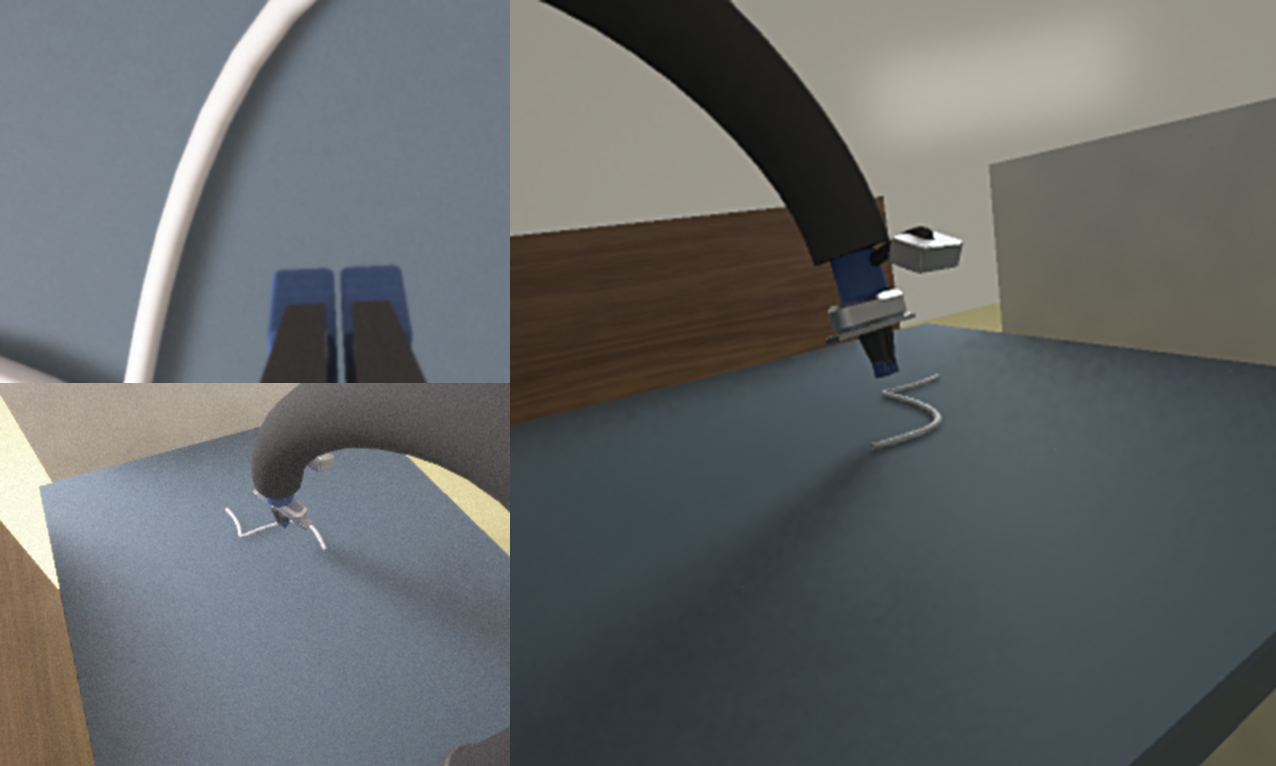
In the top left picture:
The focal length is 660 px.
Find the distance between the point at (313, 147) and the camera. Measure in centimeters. About 15.0 cm
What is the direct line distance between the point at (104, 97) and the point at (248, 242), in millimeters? About 46 mm
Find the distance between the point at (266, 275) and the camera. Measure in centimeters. About 16.1 cm
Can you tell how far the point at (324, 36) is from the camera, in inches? About 5.6 in
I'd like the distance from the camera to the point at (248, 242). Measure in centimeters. About 15.9 cm
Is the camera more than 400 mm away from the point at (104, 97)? No
